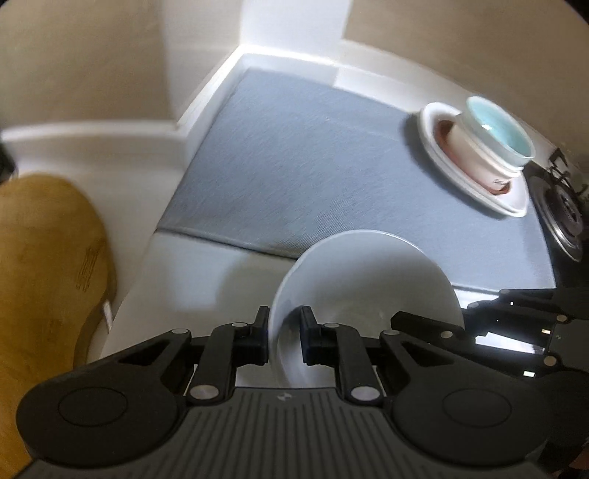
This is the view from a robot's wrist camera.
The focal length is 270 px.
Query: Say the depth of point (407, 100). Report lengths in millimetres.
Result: 420 millimetres
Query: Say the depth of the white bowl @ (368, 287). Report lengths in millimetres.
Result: 171 millimetres
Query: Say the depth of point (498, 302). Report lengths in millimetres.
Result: 129 millimetres
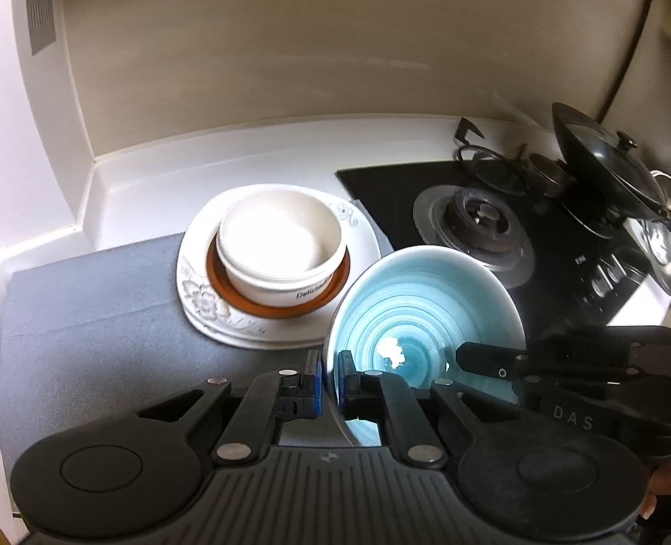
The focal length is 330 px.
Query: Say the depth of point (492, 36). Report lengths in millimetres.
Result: 456 millimetres
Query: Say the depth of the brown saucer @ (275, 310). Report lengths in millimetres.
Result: 299 millimetres
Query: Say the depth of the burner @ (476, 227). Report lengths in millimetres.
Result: 397 millimetres
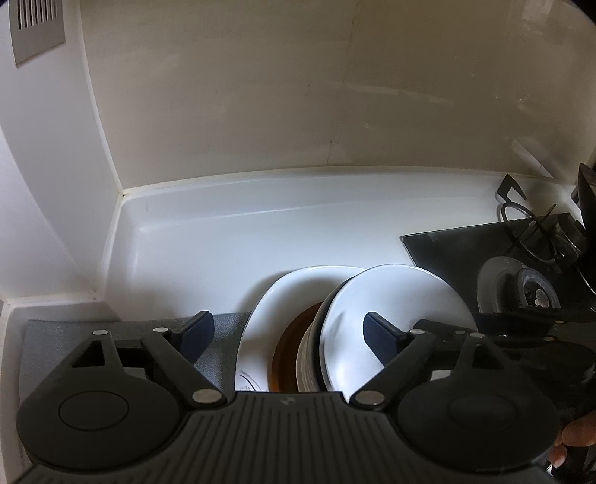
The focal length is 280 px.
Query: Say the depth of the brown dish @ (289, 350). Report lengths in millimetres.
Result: 225 millimetres
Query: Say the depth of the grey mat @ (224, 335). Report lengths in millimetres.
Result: 251 millimetres
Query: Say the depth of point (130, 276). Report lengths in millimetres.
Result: 286 millimetres
